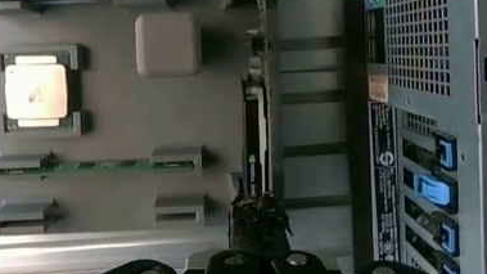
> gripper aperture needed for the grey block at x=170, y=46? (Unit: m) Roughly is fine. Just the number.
0.03
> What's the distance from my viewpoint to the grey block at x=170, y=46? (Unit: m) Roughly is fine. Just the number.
0.23
